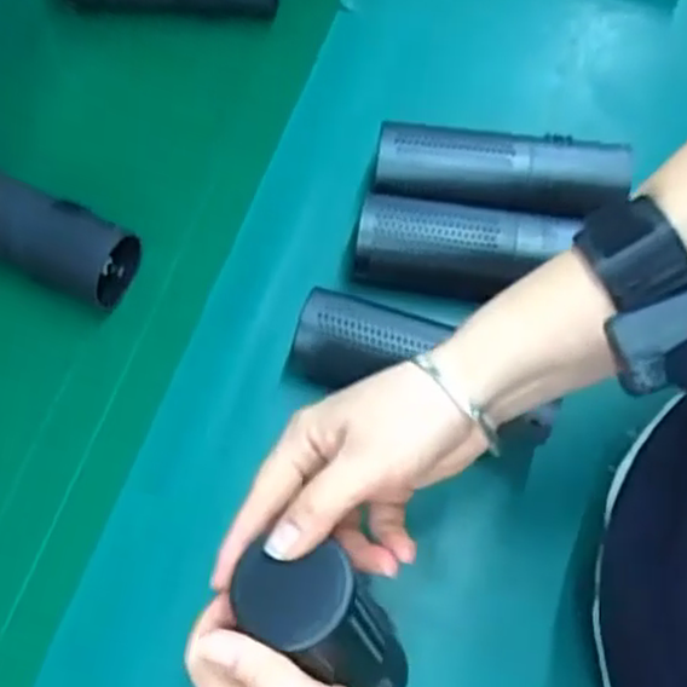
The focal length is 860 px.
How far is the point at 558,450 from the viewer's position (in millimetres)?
547

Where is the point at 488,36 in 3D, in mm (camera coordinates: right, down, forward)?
(109, -232, 663)

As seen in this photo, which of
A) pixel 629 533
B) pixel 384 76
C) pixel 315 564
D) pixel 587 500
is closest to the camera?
pixel 315 564

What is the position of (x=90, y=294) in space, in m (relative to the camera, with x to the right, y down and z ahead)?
(-0.169, -0.032, 0.567)

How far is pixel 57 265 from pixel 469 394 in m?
0.32

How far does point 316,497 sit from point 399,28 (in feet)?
1.40

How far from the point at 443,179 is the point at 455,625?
28.4 centimetres

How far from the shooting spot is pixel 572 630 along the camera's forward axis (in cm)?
52.5

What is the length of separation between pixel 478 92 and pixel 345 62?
0.10 m

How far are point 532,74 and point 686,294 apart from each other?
0.37 meters

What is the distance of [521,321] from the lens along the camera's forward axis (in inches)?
14.51

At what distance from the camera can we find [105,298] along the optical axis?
1.880 ft

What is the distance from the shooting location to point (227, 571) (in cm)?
38.1

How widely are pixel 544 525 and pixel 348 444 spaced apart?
23.0cm

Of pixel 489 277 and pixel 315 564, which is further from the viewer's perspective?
pixel 489 277

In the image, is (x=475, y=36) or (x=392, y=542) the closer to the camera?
(x=392, y=542)

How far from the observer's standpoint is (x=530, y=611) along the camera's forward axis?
0.53m

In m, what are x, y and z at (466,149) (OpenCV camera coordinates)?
(0.079, -0.125, 0.561)

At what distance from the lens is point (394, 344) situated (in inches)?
20.07

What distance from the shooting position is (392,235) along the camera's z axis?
0.54 m

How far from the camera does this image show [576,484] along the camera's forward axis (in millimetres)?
547

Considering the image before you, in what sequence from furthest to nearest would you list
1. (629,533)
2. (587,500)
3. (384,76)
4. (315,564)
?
(384,76) → (587,500) → (629,533) → (315,564)

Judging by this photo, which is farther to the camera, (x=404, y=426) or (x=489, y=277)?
(x=489, y=277)
